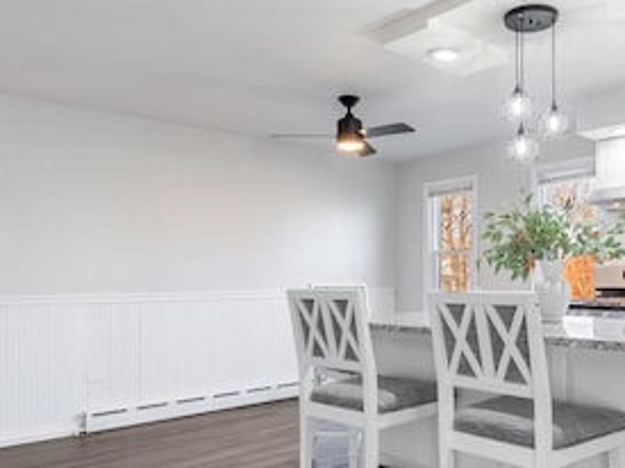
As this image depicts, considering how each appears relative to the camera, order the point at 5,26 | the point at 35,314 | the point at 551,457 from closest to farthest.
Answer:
the point at 551,457, the point at 5,26, the point at 35,314

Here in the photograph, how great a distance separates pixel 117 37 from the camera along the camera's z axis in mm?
3689

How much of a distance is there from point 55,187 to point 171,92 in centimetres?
113

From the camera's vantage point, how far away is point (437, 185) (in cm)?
654

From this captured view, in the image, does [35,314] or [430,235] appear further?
[430,235]

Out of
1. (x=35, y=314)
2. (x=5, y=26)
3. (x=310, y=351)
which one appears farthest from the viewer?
(x=35, y=314)

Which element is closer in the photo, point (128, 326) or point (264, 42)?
point (264, 42)

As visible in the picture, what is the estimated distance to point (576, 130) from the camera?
4.63m

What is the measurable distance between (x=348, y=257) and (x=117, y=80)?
2985mm

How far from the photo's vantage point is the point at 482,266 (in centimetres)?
603

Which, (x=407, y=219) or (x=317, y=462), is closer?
(x=317, y=462)

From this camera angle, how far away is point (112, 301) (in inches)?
206

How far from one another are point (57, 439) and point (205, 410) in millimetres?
1127

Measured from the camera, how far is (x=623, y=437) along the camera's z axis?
1943mm

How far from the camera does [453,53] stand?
312 centimetres

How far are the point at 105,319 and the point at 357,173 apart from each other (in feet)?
9.46

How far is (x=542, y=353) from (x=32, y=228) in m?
4.10

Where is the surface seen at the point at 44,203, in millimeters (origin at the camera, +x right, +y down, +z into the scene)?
(-1829, -193, 4982)

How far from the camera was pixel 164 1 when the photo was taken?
125 inches

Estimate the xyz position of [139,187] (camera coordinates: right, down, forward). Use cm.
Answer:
(-129, -35, 540)

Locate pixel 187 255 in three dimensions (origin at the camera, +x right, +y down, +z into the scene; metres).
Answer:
(-0.99, 0.20, 5.62)

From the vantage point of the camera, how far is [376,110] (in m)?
4.90

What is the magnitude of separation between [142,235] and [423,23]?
10.6 feet
